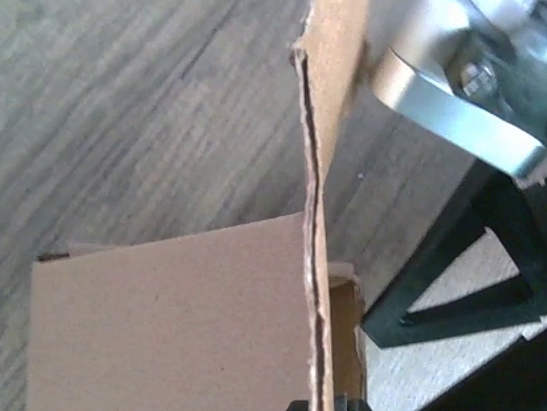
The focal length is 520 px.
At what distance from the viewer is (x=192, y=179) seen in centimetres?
25.9

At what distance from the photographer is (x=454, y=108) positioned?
0.095m

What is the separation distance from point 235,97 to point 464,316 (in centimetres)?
15.6

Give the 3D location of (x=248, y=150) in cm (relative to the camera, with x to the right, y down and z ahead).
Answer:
(-1.2, -2.7, 26.3)

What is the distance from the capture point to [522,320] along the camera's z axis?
6.89 inches

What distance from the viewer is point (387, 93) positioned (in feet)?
0.324

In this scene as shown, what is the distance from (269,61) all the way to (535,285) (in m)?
0.172

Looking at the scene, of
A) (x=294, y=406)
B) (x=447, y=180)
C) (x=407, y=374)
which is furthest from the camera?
(x=447, y=180)

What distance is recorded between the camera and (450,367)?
0.244 meters

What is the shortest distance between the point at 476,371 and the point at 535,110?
0.061 meters

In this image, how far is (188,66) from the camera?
0.887 feet

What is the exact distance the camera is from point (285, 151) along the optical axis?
0.263 meters

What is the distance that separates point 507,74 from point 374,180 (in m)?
0.178

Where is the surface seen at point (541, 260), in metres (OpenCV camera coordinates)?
(0.088, 0.018, 0.161)

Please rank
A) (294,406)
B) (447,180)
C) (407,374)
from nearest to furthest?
(294,406)
(407,374)
(447,180)

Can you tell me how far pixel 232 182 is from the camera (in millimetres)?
259

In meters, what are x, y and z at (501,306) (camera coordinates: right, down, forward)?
(0.081, 0.036, 0.175)

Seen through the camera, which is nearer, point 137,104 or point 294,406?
point 294,406

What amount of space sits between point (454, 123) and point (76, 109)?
0.213m

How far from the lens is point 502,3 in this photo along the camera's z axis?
0.088 metres

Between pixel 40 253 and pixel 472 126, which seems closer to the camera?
pixel 472 126

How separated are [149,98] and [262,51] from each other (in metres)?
0.062

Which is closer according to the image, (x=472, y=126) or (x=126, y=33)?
(x=472, y=126)
